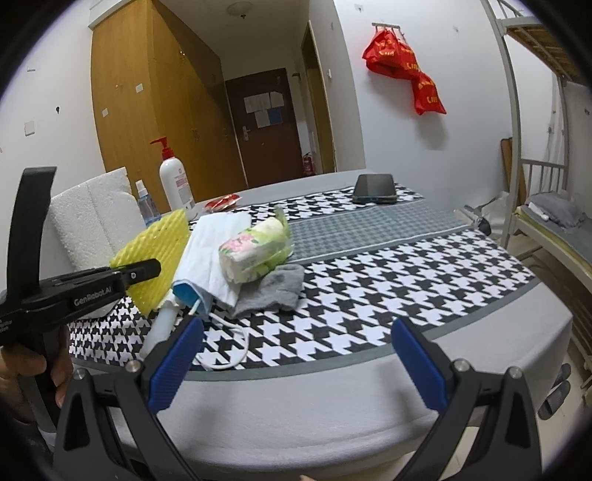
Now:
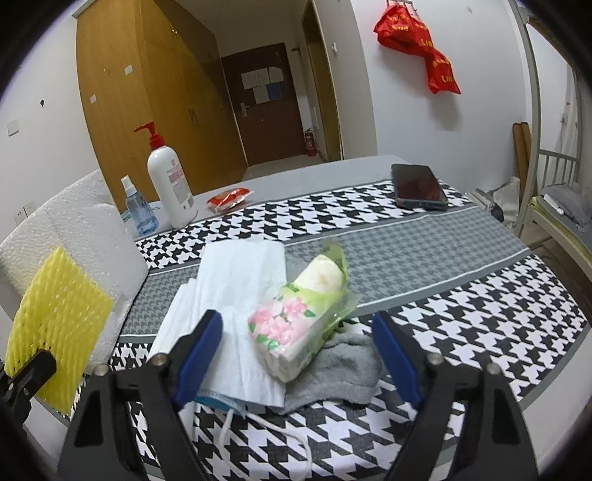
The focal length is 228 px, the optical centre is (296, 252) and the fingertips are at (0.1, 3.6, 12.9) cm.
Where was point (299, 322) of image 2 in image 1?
[247, 244]
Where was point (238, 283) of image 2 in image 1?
[217, 235]
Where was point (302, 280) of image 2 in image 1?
[255, 228]
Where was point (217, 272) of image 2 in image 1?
[203, 231]
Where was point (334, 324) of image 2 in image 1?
[275, 257]
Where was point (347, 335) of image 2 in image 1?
[284, 265]
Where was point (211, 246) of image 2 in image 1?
[201, 219]
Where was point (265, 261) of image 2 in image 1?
[236, 224]
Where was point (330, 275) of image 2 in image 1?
[274, 226]
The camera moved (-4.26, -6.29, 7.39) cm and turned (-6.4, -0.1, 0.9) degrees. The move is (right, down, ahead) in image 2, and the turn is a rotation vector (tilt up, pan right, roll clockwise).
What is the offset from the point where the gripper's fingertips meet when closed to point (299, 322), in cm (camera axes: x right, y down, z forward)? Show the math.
Same point in image 1: (247, 244)
Lens distortion: small
With the camera's turn undone = (247, 244) rotated by (6.4, 0.1, -0.9) degrees = (247, 219)
Parallax in y = 219 - 322 = -103 px
Pixels from centre = 219 - 252 = -33 px
Depth = (focal length * move down - pixels from centre * move ahead) / parallax = (228 * (-6.29) - (-33) * 7.39) / (-103) = (-1434.12 - (-243.87)) / (-103) = -1190.25 / (-103) = 11.6 cm
Right of the camera = (x - centre x) * depth / focal length = (299 - 296) * 11.6 / 228 = 0.2 cm
Down from the camera = (y - centre y) * depth / focal length = (322 - 252) * 11.6 / 228 = 3.6 cm
From the fingertips = (right, down, depth) - fingertips = (0.2, 3.6, 11.6) - (0.1, 3.6, 12.9) = (0.1, 0.0, -1.3) cm
Between the fingers? yes
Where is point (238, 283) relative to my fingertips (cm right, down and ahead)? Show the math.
Same point in image 1: (217, 235)
Lens distortion: small
With the camera's turn undone = (217, 235) rotated by (6.4, 0.1, -0.9) degrees = (216, 210)
Parallax in y = 210 - 283 = -73 px
Pixels from centre = 210 - 252 = -42 px
Depth = (focal length * move down - pixels from centre * move ahead) / parallax = (228 * (-6.29) - (-42) * 7.39) / (-73) = (-1434.12 - (-310.38)) / (-73) = -1123.74 / (-73) = 15.4 cm
Right of the camera ≈ -4.0 cm
Down from the camera ≈ 2.2 cm
From the fingertips = (right, down, depth) - fingertips = (-4.0, 2.2, 15.4) - (0.1, 3.6, 12.9) = (-4.1, -1.4, 2.5) cm
Between the fingers? no
